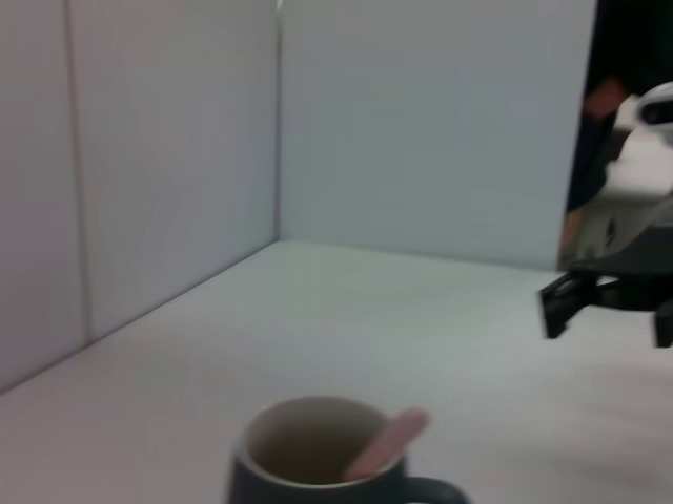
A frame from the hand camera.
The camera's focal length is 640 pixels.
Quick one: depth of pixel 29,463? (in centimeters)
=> approx. 42.7 centimeters
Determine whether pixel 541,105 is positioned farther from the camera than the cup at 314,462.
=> yes
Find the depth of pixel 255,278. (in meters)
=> approx. 0.815 meters
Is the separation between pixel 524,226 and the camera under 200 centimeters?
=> yes
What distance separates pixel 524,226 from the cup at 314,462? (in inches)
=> approx. 22.6 inches
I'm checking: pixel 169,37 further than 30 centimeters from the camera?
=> yes
